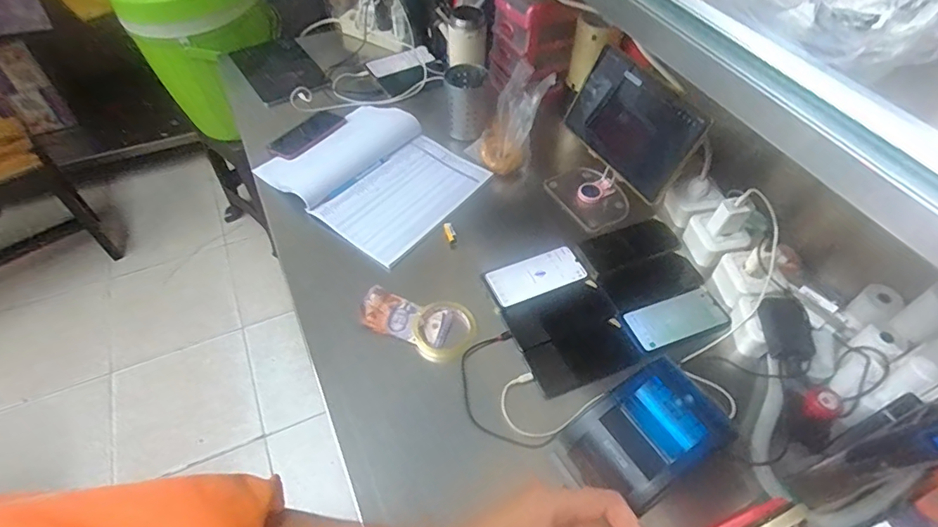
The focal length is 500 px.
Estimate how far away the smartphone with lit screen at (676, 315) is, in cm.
78.0
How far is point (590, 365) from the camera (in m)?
0.74
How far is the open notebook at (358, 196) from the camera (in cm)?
96.7
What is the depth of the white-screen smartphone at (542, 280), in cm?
82.8
